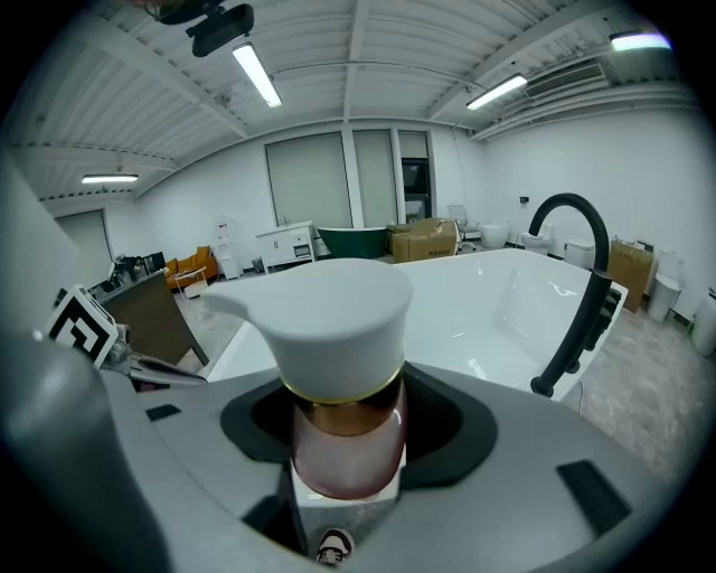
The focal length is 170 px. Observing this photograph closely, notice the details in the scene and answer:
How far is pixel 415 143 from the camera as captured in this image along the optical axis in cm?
287.8

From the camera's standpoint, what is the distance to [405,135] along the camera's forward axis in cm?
279.6

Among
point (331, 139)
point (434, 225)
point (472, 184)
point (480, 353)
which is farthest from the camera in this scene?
point (472, 184)

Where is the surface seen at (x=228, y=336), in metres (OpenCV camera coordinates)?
(-1.169, 0.452, 1.258)

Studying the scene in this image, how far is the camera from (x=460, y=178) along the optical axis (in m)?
3.04

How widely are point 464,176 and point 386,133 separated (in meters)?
1.92

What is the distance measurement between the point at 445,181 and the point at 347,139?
2200mm

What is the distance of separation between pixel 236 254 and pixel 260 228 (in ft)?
2.53

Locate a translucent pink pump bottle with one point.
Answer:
(341, 441)

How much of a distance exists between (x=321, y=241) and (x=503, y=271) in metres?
3.03

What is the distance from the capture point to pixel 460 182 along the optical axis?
307.2cm

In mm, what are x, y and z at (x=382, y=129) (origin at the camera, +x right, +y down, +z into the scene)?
(440, -3128, 2664)

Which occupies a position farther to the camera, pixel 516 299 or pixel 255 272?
pixel 255 272

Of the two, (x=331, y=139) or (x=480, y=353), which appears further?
(x=331, y=139)

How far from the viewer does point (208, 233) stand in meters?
2.90

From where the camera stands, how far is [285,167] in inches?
109.45

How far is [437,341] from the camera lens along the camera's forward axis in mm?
884

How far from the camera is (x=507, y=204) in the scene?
270.9cm
